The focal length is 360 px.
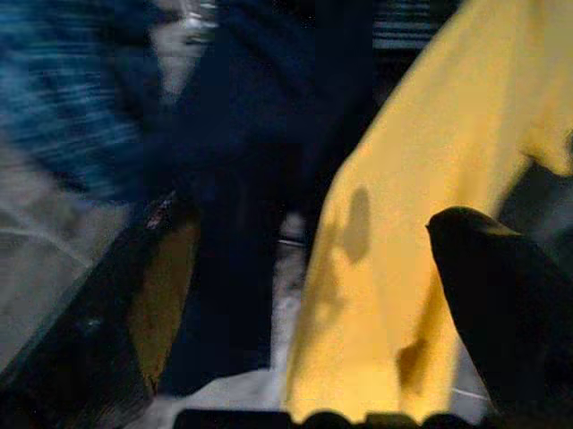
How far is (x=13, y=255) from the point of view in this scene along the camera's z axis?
0.982 meters

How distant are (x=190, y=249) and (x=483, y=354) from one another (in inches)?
2.84

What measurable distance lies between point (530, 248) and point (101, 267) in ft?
0.273

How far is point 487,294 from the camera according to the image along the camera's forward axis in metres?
0.076

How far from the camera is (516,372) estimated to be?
6.6cm

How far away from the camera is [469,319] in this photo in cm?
8.3

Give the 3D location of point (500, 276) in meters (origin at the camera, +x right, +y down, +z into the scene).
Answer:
(0.042, 0.013, 0.071)

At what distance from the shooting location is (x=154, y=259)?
0.228ft

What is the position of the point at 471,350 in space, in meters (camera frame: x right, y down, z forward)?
(0.042, 0.032, 0.082)

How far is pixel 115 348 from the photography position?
0.062 m

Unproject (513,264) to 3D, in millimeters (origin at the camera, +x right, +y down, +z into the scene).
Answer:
(43, 10, 69)

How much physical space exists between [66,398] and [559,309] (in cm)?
8.3

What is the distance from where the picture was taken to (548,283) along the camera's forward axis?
63 millimetres

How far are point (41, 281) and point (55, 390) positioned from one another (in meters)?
1.046

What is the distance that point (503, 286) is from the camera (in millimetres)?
70

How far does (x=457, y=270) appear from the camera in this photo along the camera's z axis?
89mm

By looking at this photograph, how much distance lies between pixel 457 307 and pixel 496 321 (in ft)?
0.056
